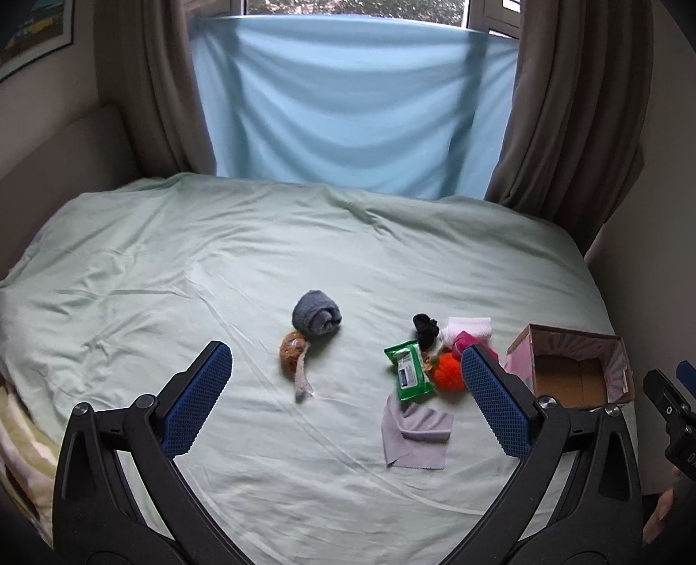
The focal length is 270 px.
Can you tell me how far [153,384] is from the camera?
40.3cm

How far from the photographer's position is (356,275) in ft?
2.027

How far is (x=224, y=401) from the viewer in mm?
409

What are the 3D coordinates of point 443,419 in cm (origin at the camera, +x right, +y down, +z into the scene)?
(16.5, 23.9, 40.9)

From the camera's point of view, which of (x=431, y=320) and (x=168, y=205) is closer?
(x=431, y=320)

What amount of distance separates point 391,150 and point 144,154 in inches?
41.88

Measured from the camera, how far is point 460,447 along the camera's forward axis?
1.215 feet

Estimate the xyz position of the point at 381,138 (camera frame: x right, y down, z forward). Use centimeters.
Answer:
(12.6, -53.8, 91.3)

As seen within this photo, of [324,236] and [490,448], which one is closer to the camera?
[490,448]

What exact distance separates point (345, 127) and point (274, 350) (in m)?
0.829

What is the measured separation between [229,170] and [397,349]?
1.091 meters

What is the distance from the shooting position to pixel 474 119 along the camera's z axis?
2.590ft

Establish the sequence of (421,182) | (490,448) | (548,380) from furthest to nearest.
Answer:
(421,182), (548,380), (490,448)

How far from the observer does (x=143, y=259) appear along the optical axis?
0.609m

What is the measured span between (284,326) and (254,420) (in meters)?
0.197

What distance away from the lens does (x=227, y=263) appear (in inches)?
24.36

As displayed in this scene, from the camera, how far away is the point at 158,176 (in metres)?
0.909

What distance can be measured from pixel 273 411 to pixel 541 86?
1.031 metres

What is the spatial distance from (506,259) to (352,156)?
683mm

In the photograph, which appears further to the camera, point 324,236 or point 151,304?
point 324,236

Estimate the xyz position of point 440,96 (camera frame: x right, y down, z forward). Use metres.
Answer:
(0.329, -0.654, 0.755)

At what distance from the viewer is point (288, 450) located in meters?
0.366

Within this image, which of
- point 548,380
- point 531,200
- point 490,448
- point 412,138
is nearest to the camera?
point 490,448
